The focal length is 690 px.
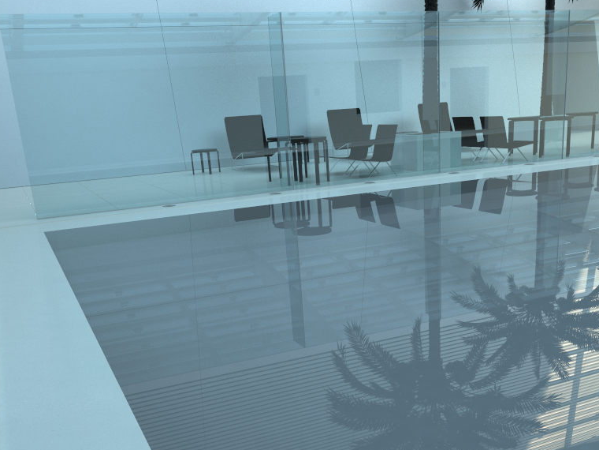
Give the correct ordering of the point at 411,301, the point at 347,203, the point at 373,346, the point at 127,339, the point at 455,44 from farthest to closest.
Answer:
1. the point at 455,44
2. the point at 347,203
3. the point at 411,301
4. the point at 127,339
5. the point at 373,346

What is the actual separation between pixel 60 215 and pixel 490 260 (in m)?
6.63

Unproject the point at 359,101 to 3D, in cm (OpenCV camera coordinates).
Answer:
(100, -199, 1174)

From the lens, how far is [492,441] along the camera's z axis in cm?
267

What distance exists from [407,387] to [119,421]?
1.38 metres

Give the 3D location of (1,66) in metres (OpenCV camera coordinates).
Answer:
(-6.32, -3.28, 15.57)

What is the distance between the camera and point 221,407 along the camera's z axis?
3.21m

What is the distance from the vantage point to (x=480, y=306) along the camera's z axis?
4526 millimetres

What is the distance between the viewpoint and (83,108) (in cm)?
1009

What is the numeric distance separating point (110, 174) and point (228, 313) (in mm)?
6125

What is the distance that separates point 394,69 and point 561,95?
12.0 ft

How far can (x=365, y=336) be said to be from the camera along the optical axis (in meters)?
4.09

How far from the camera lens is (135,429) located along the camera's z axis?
3.03 meters

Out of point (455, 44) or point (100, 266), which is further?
point (455, 44)

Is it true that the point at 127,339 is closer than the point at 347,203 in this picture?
Yes

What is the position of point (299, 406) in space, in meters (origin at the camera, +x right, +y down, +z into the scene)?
(0.00, 0.85, 3.16)

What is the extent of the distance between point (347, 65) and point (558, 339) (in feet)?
27.7

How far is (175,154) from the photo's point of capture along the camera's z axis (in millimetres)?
10659

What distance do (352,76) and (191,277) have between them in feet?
21.6

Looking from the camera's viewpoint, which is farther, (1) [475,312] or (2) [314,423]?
(1) [475,312]

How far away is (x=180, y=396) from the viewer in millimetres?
3376

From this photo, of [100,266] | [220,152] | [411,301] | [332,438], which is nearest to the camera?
[332,438]

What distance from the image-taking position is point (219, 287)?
554 cm
